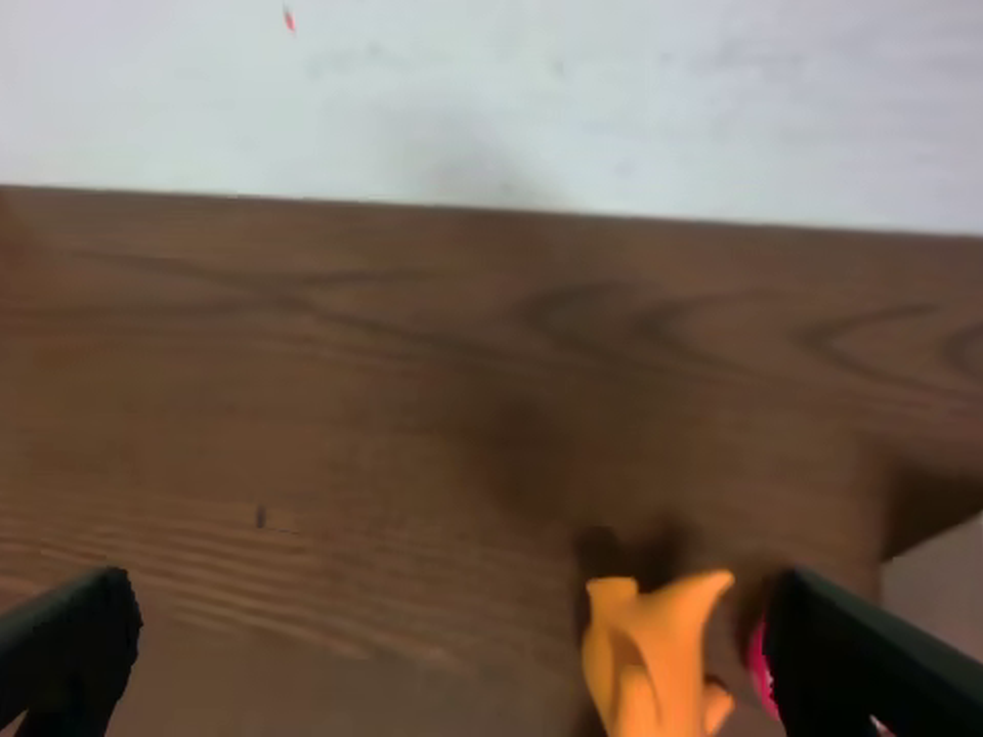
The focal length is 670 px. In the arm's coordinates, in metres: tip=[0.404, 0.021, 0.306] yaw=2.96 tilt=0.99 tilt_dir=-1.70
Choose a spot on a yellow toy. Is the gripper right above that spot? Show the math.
Yellow toy: at (656, 645)
Spot straight below the gripper: (484, 720)
Error right in the image ~ 0.085 m
Error up in the image ~ 0.029 m
Image right, in the arm's axes = (cos(yaw), sin(yaw)) = (cos(2.96), sin(2.96)) = (-0.984, 0.181)
Image up, in the arm's axes = (-sin(yaw), cos(yaw)) = (-0.181, -0.984)
Move = error right * image right + error up * image up = 0.085 * (-0.984, 0.181) + 0.029 * (-0.181, -0.984) = (-0.089, -0.013) m
Goal = tip + move = (0.404, 0.021) + (-0.089, -0.013) = (0.315, 0.008) m
Distance to move = sqrt((-0.089)**2 + (-0.013)**2) = 0.090 m
Lined up (within 0.02 m)? 0.090 >= 0.02, so no
